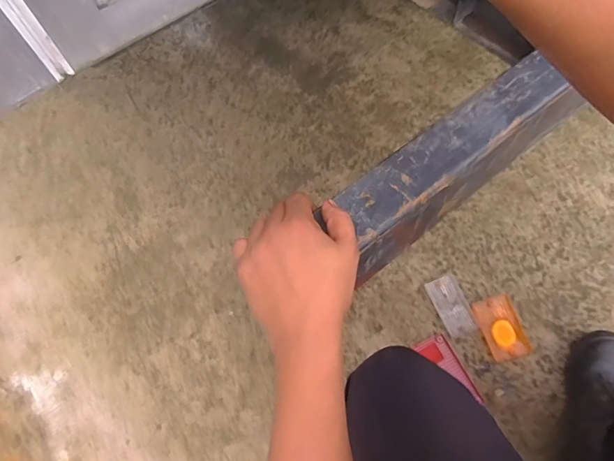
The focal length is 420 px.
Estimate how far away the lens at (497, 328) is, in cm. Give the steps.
Opposite edges: (487, 298), (514, 358)
Real size ≈ 13.3 cm
Size in pixels = √((514 - 487)² + (358 - 298)²) = 66 px
Distance = focal length × real size / size in pixels = 420 × 13.3 / 66 = 84.6 cm
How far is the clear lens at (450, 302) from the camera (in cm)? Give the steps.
Opposite edges: (437, 278), (466, 334)
Real size ≈ 13.0 cm
Size in pixels = √((466 - 437)² + (334 - 278)²) = 63 px
Distance = focal length × real size / size in pixels = 420 × 13.0 / 63 = 86.7 cm
